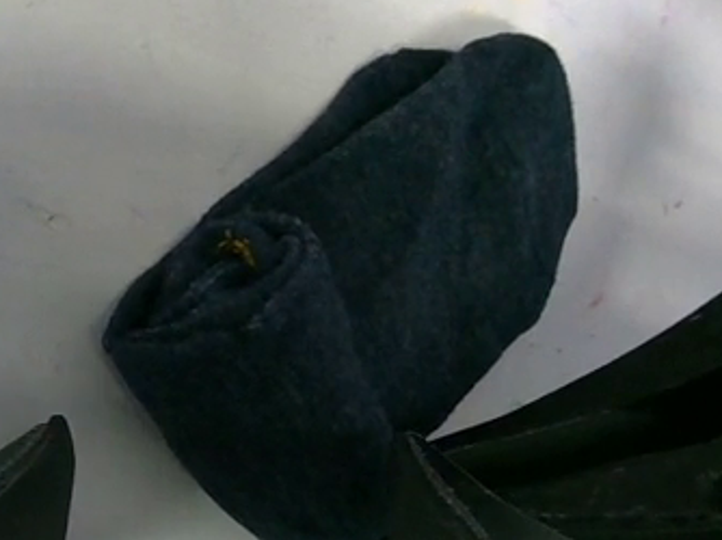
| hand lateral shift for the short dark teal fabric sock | right 2.1 centimetres |
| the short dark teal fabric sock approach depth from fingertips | 3.2 centimetres |
